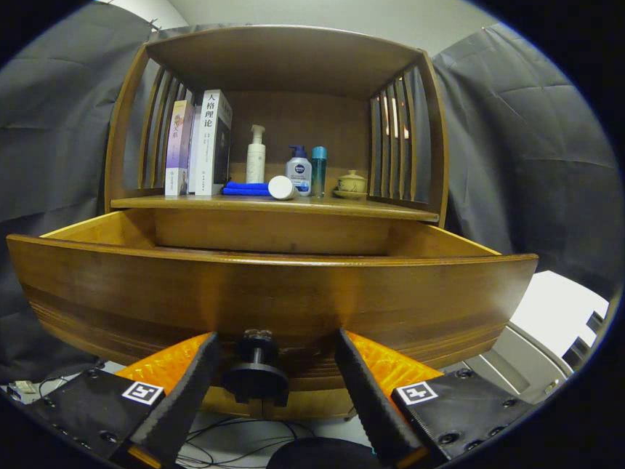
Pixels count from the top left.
the drawer near (270, 297) camera range = 127 millimeters
pixel (299, 64) camera range = 421 millimeters
pixel (158, 330) camera range = 123 millimeters
pixel (395, 375) camera range = 87 millimeters
pixel (136, 289) camera range = 115 millimeters
